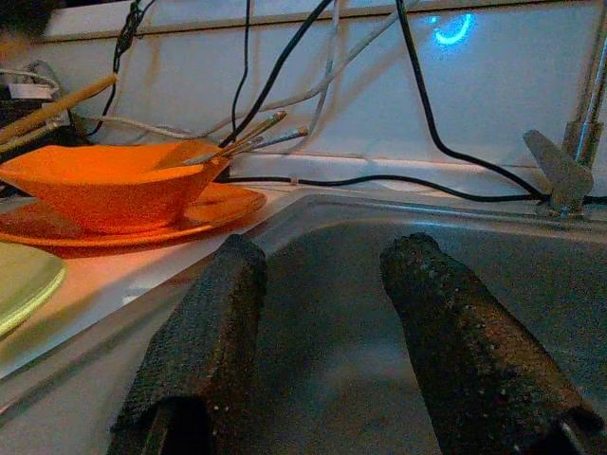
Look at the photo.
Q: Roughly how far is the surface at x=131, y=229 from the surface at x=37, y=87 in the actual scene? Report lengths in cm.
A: 41.2 centimeters.
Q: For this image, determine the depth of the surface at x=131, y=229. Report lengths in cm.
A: 30.3 centimeters.
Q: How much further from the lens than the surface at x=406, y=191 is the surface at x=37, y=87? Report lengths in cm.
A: 12.1 centimeters.
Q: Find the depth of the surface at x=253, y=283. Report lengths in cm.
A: 8.8 centimeters.
